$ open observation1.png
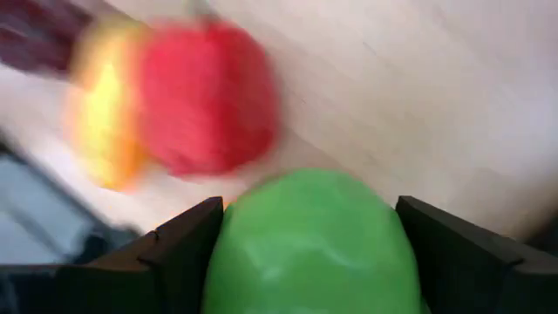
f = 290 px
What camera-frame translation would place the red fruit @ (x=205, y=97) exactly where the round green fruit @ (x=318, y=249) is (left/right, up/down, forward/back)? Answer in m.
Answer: Right by 0.046 m, then down by 0.053 m, then back by 0.063 m.
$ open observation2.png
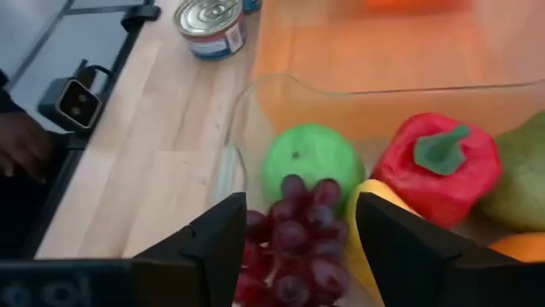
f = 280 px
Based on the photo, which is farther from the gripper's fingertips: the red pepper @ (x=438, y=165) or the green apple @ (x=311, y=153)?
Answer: The red pepper.
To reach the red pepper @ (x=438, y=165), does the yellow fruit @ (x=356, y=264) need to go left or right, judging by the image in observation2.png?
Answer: Right.
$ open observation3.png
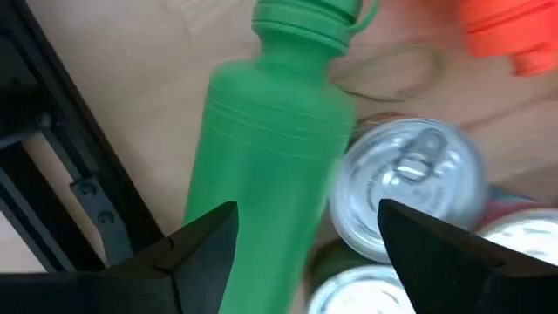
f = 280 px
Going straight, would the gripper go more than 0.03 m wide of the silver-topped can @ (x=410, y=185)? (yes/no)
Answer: Yes.
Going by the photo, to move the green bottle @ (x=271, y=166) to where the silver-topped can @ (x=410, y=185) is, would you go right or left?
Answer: Right.
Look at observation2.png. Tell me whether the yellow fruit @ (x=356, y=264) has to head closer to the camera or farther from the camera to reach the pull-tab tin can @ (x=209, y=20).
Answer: Farther.
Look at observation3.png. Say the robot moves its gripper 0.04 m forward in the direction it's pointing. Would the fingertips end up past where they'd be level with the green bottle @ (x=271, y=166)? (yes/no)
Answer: Yes.
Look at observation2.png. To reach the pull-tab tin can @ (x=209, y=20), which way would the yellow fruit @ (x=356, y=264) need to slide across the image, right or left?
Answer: Left.
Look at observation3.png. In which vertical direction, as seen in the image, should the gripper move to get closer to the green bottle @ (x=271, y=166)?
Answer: Up.
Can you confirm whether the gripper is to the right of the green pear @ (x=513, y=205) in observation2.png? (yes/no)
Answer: No.
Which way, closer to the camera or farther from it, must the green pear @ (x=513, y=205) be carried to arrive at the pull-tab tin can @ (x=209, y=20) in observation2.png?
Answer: Farther.
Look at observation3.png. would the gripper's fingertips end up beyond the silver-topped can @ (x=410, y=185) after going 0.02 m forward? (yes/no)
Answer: No.
